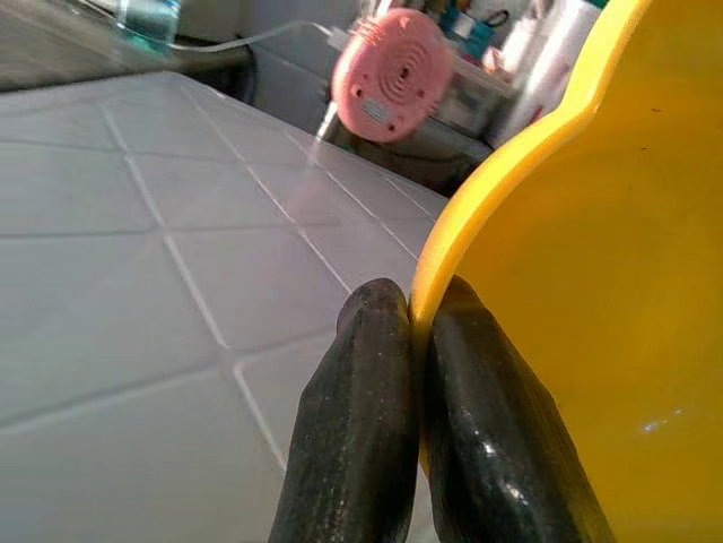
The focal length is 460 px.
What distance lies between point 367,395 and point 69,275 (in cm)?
20.6

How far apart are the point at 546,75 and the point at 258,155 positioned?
1.208 ft

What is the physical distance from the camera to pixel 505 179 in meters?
0.072

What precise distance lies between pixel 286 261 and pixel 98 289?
122mm

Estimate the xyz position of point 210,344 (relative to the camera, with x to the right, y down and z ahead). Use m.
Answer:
(-0.071, 0.038, 0.216)

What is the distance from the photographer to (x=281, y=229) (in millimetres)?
348

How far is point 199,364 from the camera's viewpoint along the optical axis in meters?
0.203

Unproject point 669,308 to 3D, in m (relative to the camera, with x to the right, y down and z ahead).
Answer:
(0.095, 0.014, 0.139)

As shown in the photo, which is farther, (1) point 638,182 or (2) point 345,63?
(2) point 345,63

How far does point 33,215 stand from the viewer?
0.783ft

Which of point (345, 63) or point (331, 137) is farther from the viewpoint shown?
point (331, 137)

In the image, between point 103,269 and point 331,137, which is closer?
point 103,269

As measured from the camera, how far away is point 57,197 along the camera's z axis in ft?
0.854

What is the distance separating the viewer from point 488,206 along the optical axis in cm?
7.4

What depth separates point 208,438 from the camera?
17.3cm

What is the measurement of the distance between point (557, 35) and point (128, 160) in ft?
1.664

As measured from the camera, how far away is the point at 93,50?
507 millimetres

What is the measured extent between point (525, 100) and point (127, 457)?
58.1 cm

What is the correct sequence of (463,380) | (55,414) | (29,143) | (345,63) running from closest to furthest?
(463,380) → (55,414) → (29,143) → (345,63)

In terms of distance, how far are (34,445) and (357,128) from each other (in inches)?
18.14

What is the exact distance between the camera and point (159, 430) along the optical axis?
0.550 feet

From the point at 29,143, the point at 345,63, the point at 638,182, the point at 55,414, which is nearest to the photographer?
the point at 638,182

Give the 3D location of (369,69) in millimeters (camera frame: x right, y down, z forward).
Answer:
(12, -216, 509)
